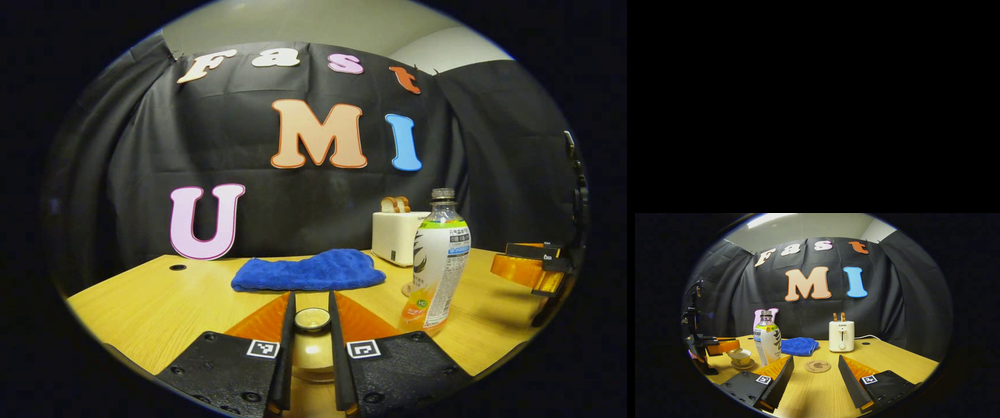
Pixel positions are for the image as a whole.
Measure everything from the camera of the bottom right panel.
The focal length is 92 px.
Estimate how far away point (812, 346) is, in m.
0.477
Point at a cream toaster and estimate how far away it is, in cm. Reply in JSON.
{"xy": [841, 335], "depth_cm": 42.1}
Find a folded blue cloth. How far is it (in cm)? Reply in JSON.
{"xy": [799, 346], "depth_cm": 46.0}
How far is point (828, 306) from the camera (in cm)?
69.3
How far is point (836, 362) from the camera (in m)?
0.321
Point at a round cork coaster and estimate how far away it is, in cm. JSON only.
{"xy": [817, 366], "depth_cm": 29.3}
